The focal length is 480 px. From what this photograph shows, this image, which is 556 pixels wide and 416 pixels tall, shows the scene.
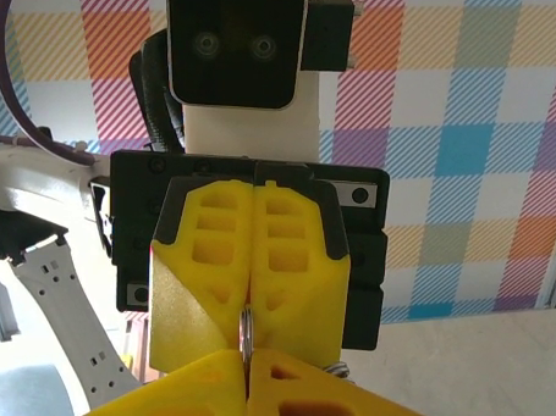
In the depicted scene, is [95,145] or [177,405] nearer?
[177,405]

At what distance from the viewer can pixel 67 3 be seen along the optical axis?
1.930 ft

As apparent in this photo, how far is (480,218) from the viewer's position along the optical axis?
2.851ft

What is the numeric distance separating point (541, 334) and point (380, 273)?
0.808 metres

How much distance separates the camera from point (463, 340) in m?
0.829

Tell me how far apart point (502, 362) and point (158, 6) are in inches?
29.15

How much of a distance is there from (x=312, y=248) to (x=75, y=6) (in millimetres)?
604

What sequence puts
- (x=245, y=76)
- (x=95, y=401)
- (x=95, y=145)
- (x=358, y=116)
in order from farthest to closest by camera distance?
(x=358, y=116) > (x=95, y=145) > (x=95, y=401) > (x=245, y=76)

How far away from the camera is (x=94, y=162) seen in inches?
13.69

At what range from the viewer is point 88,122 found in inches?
26.06

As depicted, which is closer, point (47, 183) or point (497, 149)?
point (47, 183)

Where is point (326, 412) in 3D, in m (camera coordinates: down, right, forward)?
(0.031, 0.007, 0.073)

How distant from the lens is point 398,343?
815 millimetres

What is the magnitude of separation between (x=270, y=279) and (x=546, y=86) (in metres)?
0.809

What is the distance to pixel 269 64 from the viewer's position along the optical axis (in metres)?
0.154

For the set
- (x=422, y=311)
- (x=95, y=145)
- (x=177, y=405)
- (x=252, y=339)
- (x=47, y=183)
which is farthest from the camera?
(x=422, y=311)

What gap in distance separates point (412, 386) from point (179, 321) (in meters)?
0.704

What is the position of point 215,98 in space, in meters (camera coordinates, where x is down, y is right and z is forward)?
(-0.037, -0.021, 0.161)

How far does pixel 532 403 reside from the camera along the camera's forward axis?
716mm

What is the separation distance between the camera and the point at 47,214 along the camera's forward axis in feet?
1.215

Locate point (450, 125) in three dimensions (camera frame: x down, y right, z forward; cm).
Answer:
(-13.0, 26.8, 77.1)

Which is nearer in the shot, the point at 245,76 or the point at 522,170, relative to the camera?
the point at 245,76

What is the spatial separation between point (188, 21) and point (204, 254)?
2.90 inches
